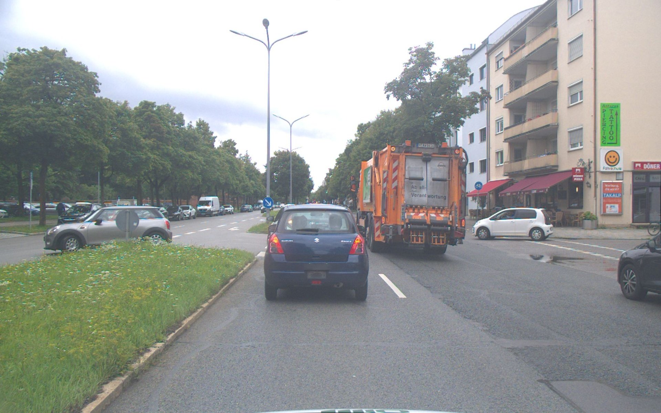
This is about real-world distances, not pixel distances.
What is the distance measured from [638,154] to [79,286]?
32.7 m

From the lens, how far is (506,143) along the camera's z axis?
4750cm

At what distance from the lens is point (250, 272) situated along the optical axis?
12.4m

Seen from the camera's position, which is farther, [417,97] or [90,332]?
[417,97]

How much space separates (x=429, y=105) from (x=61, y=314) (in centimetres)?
3349

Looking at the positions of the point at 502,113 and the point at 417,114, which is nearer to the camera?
the point at 417,114

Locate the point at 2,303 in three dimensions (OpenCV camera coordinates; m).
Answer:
(-4.30, 1.23, 7.17)

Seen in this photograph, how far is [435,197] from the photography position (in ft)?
51.2

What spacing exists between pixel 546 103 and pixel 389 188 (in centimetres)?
3099

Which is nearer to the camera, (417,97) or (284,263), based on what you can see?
(284,263)

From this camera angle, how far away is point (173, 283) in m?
8.09

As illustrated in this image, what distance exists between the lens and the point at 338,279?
8.52 meters

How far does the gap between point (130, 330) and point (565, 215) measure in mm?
34968

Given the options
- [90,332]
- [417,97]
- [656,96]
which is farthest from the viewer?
[417,97]

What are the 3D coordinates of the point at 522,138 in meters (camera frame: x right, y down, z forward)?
(14.91, -4.89, 44.33)

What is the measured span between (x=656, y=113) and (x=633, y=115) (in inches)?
52.7

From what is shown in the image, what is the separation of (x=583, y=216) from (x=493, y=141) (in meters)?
19.0

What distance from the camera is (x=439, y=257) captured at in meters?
16.6

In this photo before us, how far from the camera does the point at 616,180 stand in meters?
32.4

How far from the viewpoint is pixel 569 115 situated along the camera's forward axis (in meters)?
36.2

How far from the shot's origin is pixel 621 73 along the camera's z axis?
3260 centimetres

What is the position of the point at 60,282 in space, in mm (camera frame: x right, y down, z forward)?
(-4533, 1237, 9158)

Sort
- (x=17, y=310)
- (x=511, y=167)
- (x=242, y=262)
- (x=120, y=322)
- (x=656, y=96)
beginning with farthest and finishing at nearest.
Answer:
1. (x=511, y=167)
2. (x=656, y=96)
3. (x=242, y=262)
4. (x=17, y=310)
5. (x=120, y=322)
